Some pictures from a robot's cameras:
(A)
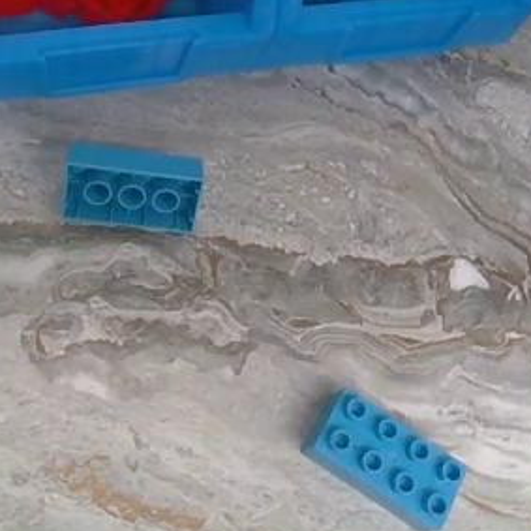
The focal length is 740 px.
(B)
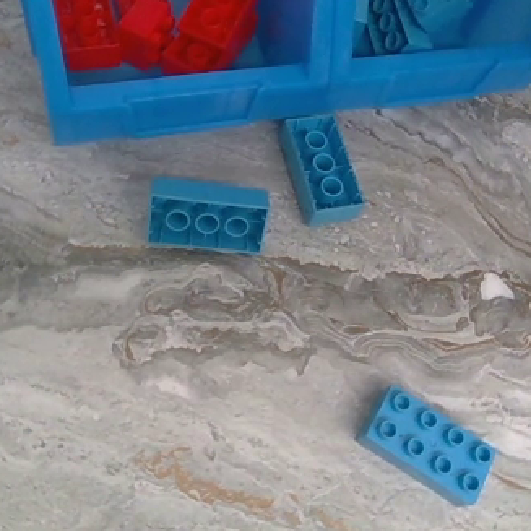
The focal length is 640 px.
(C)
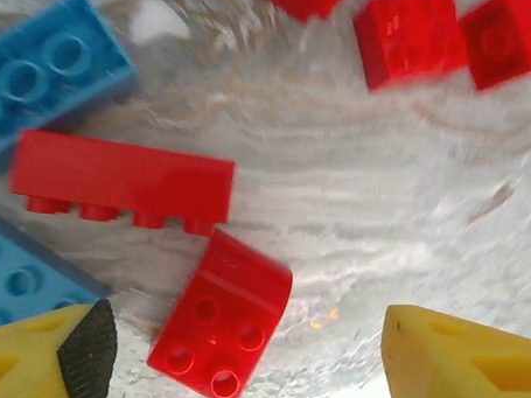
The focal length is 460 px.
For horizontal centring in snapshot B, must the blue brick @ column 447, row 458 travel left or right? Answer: left
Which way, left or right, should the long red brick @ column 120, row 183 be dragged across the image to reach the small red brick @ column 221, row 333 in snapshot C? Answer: right
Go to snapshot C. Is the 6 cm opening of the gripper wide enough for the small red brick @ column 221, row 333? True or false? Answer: True
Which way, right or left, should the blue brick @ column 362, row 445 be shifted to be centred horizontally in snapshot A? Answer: left
